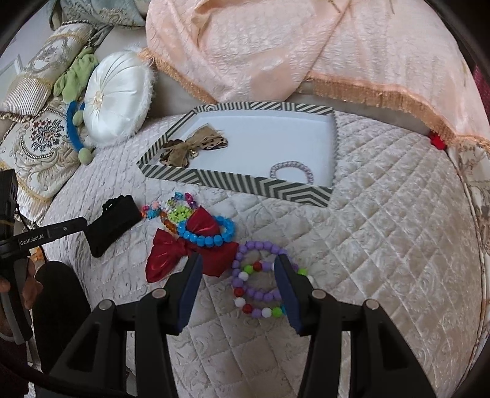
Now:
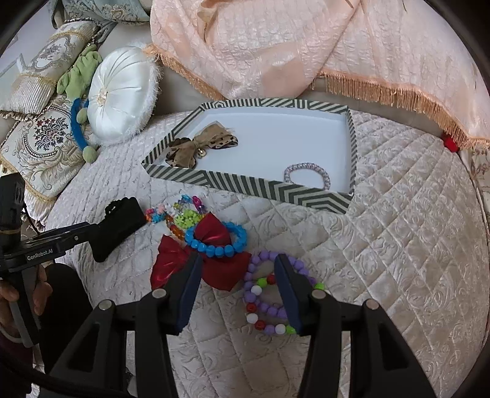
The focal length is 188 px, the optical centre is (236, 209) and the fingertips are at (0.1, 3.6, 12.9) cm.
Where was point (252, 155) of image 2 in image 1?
[241, 154]
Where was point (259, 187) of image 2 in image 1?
[246, 183]
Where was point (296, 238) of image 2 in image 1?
[281, 230]
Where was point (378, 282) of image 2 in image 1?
[360, 270]
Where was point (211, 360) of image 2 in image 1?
[202, 344]
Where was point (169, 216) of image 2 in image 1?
[163, 212]
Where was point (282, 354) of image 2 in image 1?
[269, 337]
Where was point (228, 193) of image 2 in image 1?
[218, 190]
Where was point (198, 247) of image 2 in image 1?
[190, 238]
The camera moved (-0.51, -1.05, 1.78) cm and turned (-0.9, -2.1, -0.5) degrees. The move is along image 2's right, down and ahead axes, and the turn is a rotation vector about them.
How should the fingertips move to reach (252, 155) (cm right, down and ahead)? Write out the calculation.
In image 1: (241, 154)
Lens distortion: small
Corrected for the turn = (241, 154) rotated by (0.9, 2.1, 0.5) degrees = (248, 151)
Shift in x = 248 - 252 = -4 px, too small to triangulate
Depth by eye: about 28.5 cm
Right of the camera: about 2.5 cm
Down from the camera: about -8.5 cm
From the fingertips = (right, down, depth) - fingertips = (2.5, -8.5, 28.5) - (0.1, 3.6, 12.9) = (2.4, -12.1, 15.6) cm
Would the fingertips close on that exact spot? no
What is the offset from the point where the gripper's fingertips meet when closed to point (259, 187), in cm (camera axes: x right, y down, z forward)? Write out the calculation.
In image 1: (246, 183)
Lens distortion: small
Corrected for the turn = (246, 183) rotated by (0.9, 2.1, 0.5) degrees = (253, 180)
Shift in y = 180 - 187 = -7 px, too small to triangulate
Depth by eye: about 21.6 cm
Right of the camera = (x - centre x) * depth / focal length = (259 - 236) * 21.6 / 188 = 2.6 cm
Down from the camera = (y - centre y) * depth / focal length = (187 - 209) * 21.6 / 188 = -2.5 cm
From the fingertips = (right, down, depth) - fingertips = (2.6, -2.5, 21.6) - (0.1, 3.6, 12.9) = (2.5, -6.1, 8.7) cm
Would the fingertips close on that exact spot? no
